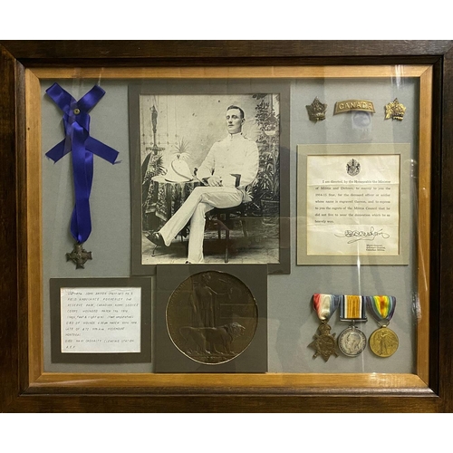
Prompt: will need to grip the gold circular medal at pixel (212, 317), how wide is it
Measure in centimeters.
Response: approx. 12.0 centimeters

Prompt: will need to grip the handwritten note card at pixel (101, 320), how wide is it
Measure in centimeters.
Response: approx. 10.2 centimeters

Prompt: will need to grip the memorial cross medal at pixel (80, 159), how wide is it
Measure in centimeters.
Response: approx. 8.9 centimeters

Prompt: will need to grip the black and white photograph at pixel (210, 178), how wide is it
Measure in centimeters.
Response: approx. 17.6 centimeters

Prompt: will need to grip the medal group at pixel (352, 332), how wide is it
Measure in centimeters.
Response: approx. 9.0 centimeters

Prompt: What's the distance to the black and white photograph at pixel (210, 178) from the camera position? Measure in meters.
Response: approx. 0.900 meters

